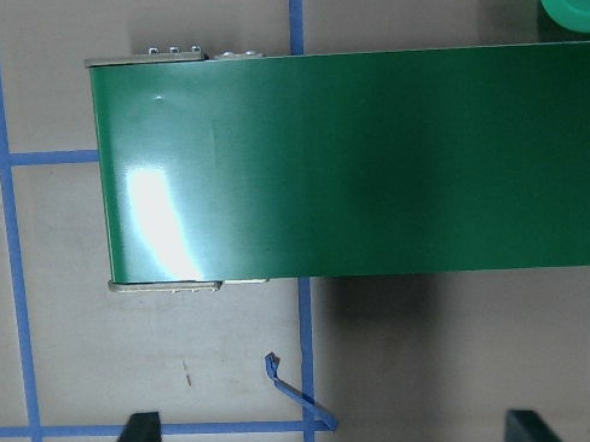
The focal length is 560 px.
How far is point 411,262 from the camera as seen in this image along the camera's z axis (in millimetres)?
385

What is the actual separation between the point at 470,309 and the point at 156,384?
27.4cm

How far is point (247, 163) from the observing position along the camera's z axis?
378mm

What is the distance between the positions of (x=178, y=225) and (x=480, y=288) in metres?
0.251

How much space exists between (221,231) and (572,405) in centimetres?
33.7

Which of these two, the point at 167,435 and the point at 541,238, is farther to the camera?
the point at 167,435

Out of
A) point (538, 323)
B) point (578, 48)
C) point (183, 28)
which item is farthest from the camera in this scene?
point (538, 323)

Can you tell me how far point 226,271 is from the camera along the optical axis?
390 millimetres

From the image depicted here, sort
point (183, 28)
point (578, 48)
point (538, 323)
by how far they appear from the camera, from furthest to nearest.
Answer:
point (538, 323), point (183, 28), point (578, 48)

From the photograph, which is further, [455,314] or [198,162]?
[455,314]

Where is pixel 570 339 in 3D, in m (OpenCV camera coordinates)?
(0.230, 0.100, 0.469)

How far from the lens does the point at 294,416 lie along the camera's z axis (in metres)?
0.486

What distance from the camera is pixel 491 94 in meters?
0.366

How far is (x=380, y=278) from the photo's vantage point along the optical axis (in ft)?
1.518

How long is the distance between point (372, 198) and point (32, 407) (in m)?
0.352

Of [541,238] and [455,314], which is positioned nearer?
[541,238]

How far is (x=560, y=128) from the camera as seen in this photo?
368 millimetres

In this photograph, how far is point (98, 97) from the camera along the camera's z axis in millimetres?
373

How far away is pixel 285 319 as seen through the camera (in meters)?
0.471

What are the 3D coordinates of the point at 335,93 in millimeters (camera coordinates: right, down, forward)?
(27, -84, 369)

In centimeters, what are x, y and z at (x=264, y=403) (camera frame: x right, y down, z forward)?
(-2.7, 15.8, 48.5)

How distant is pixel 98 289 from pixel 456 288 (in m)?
0.298

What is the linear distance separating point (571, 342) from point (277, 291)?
0.249m
